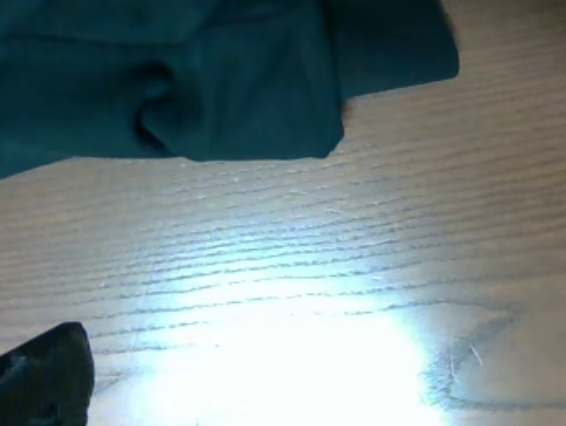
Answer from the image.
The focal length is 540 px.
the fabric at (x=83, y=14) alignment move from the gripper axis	left: 11.9 cm / up: 3.5 cm
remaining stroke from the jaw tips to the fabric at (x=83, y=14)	16.9 cm
